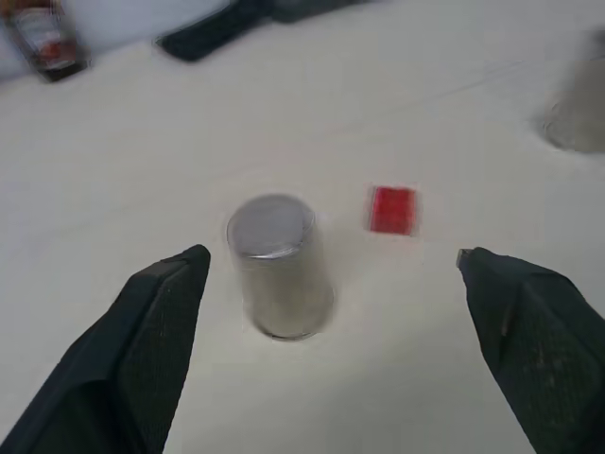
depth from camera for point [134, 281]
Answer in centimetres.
about 7.5 centimetres
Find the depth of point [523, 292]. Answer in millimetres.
about 71 millimetres
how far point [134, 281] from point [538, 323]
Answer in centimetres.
about 7.7 centimetres
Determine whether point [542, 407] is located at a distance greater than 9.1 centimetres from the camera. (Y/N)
N
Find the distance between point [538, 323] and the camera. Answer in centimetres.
about 6.7 centimetres
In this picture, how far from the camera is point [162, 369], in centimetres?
about 6.9 centimetres
